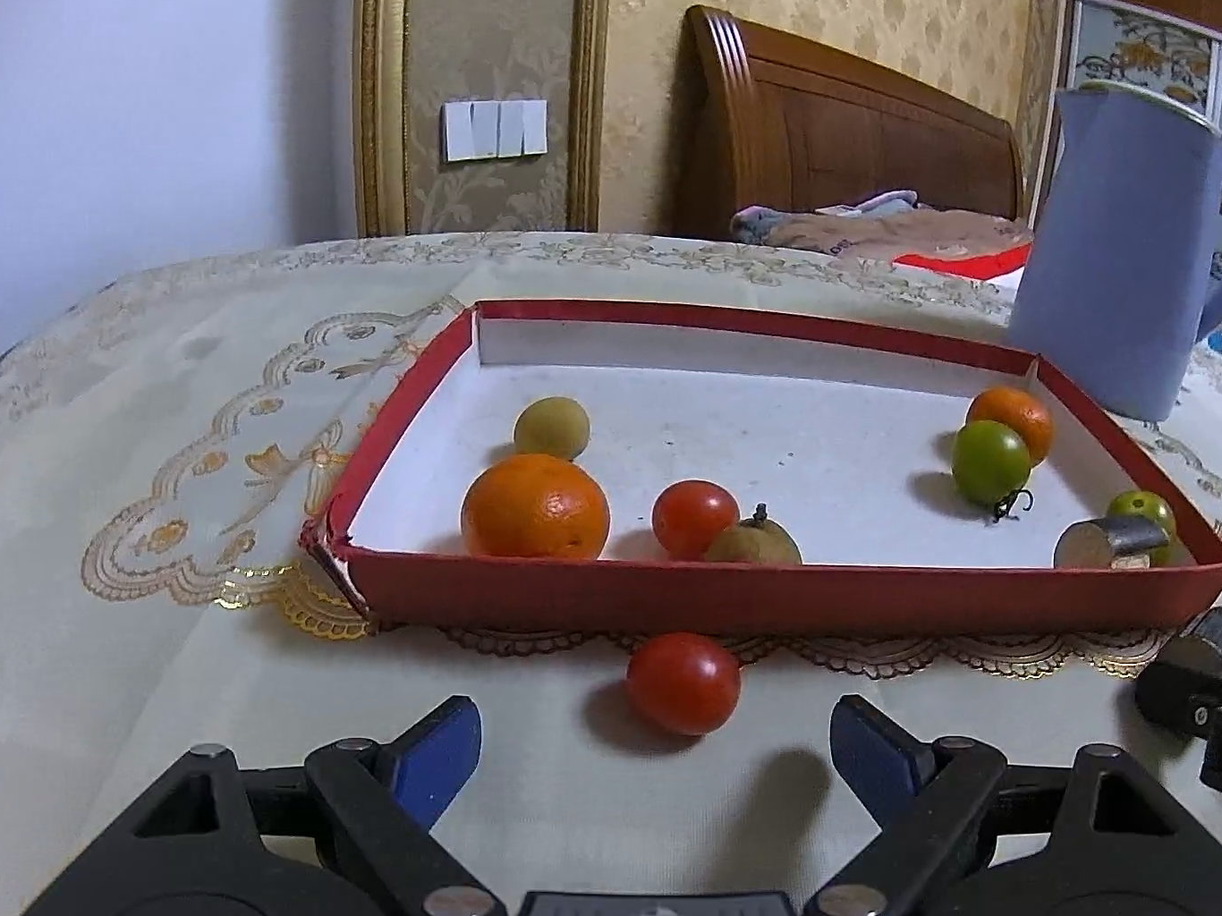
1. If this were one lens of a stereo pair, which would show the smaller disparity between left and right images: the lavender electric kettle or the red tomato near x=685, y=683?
the lavender electric kettle
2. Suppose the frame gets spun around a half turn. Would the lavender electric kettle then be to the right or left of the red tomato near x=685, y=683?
left
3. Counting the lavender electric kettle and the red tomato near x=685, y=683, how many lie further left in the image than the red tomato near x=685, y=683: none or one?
none
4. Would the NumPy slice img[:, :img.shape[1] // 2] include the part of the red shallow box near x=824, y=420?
no
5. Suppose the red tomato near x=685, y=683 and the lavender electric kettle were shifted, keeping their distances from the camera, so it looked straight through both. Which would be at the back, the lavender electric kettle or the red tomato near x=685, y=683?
the lavender electric kettle
